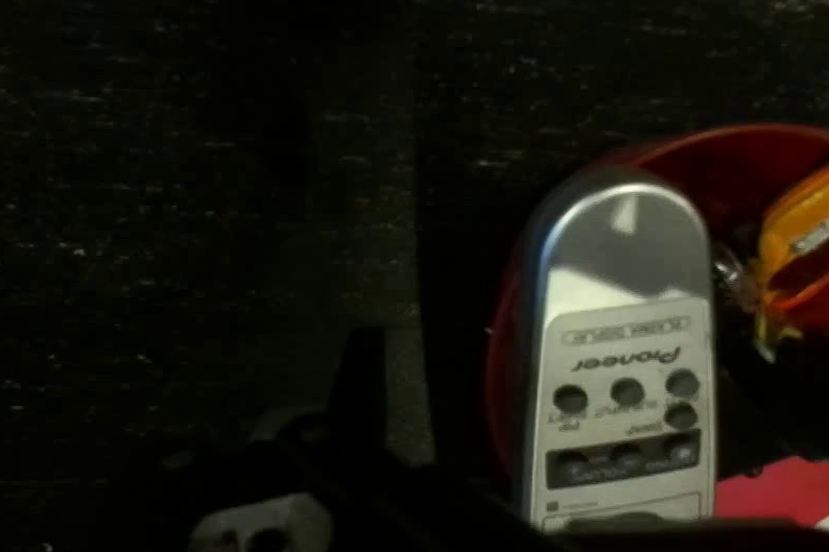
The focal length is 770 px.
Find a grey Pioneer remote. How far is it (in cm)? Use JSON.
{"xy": [616, 439], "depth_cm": 16.5}
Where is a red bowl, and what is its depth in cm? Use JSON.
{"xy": [732, 165], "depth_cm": 18.4}
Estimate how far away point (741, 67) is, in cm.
20.9
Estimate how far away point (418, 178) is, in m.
0.210
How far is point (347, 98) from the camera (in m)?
0.201
